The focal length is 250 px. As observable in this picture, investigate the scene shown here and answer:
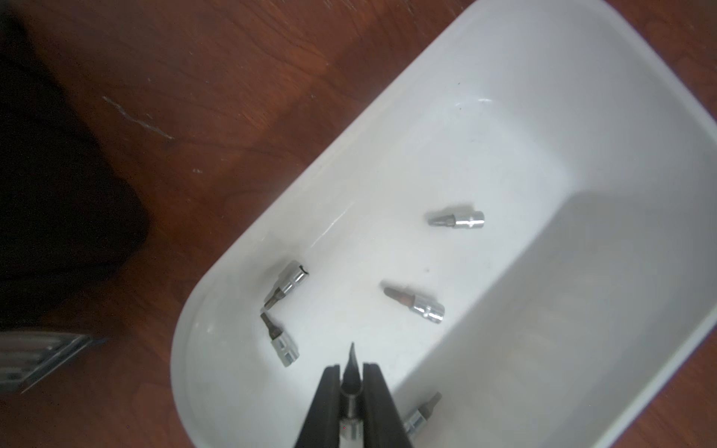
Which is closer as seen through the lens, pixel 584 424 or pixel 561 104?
pixel 584 424

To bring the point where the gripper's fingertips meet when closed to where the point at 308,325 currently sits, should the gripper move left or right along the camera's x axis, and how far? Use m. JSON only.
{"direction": "left", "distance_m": 0.029}

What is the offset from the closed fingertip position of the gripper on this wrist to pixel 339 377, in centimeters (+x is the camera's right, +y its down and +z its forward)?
(-0.5, -0.5, -1.1)

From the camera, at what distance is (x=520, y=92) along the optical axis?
0.550 ft

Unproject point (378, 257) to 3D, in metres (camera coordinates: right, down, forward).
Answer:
(0.017, 0.016, 0.167)

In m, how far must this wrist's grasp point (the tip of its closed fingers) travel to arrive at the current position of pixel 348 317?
0.07

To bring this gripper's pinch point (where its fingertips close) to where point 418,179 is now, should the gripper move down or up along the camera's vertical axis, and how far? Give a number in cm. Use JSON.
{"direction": "up", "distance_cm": 8.3}

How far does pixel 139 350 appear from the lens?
0.16 metres

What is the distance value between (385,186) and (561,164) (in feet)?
0.39

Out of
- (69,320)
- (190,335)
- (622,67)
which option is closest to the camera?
(190,335)

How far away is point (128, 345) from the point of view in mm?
164

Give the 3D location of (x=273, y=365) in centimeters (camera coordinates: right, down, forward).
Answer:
(-5.1, 8.1, 16.3)

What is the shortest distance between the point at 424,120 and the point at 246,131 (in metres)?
0.12

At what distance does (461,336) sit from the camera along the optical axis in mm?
164

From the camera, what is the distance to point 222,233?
0.17 m

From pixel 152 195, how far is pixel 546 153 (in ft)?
0.87

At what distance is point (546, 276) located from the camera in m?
0.16

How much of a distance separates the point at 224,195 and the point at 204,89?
68mm

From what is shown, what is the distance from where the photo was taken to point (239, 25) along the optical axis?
0.17 metres

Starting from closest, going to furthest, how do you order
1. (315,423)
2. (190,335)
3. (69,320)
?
(315,423) < (190,335) < (69,320)

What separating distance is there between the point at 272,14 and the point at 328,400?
214 millimetres

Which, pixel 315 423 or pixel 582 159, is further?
pixel 582 159

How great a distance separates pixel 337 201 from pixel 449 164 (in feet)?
0.26

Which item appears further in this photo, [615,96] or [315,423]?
[615,96]

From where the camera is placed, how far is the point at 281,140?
6.66 inches

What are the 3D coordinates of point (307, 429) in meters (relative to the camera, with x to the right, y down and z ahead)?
(-0.011, 0.047, 0.064)

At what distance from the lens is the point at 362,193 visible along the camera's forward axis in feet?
0.55
